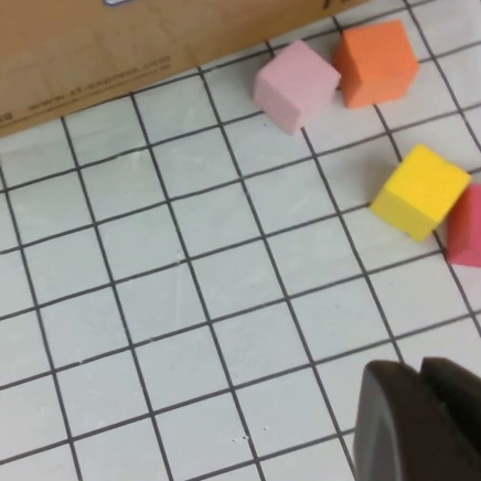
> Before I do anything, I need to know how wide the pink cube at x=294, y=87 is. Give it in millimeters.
46 mm
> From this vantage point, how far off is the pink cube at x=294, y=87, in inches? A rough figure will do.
16 in
